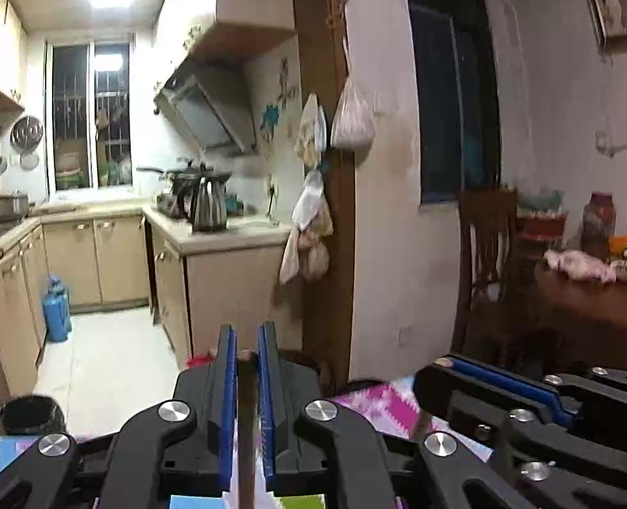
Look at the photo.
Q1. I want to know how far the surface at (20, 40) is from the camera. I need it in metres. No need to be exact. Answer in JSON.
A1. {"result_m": 1.98}

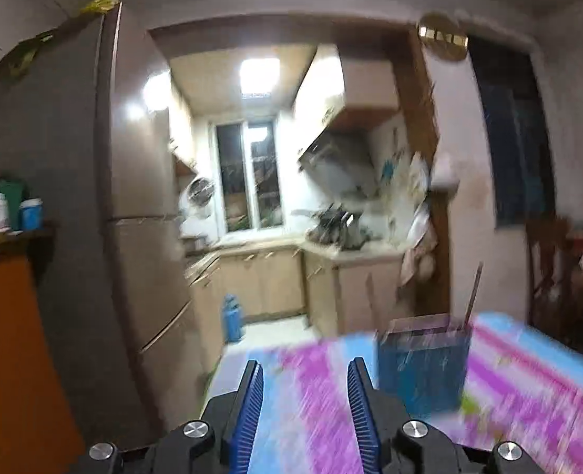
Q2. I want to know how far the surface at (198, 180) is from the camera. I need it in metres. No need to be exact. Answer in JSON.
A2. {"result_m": 3.50}

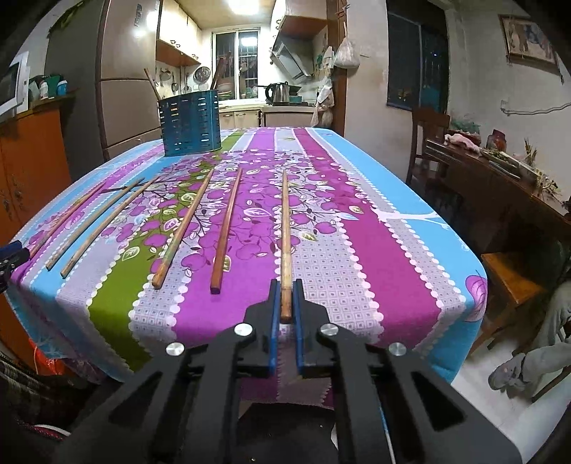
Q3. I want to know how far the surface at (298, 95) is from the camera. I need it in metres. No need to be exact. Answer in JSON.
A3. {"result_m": 2.05}

